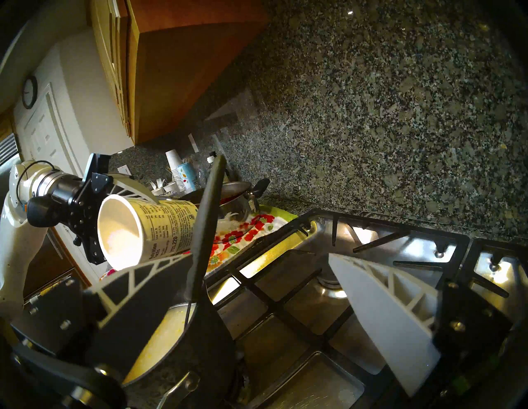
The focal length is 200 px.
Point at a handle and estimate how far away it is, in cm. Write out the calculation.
Location: (204, 230)
Edges: (193, 226), (215, 230)
Apparent size = sqrt((215 - 193)^2 + (230 - 226)^2) = 22 px
Actual size ≈ 1.8 cm
Distance = focal length * actual size / apparent size = 200 * 1.8 / 22 = 16.4 cm
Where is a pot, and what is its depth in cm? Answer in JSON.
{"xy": [239, 208], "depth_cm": 51.9}
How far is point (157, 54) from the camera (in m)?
0.360
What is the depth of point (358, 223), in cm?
36.5
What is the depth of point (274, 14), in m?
0.365
